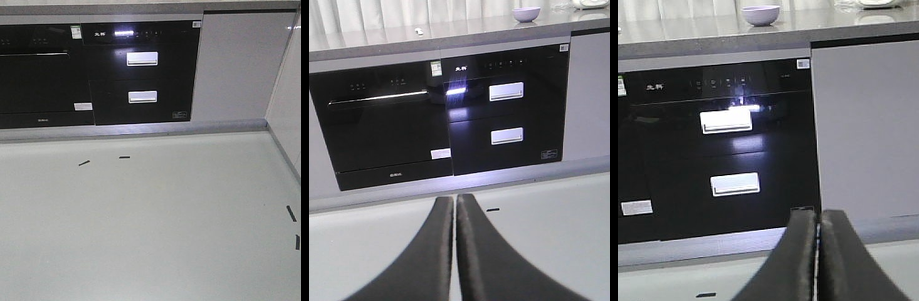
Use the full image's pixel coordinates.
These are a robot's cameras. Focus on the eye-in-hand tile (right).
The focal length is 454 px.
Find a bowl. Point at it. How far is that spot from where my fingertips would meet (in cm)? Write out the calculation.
Where the fingertips would meet: pixel (819, 245), depth ≈ 12.0 cm
Bowl: pixel (762, 14), depth ≈ 150.0 cm
Forward = object depth - fingertip depth = 150.0 - 12.0 = 138.0 cm
Right of the fingertips ≈ -18.7 cm
Down from the fingertips ≈ -42.0 cm
Total distance = √(forward² + right² + down²) = √(138.0² + (-18.7)² + (-42.0)²) = 145.5 cm
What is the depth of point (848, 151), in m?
1.581
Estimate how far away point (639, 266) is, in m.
1.694
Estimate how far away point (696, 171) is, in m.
1.568
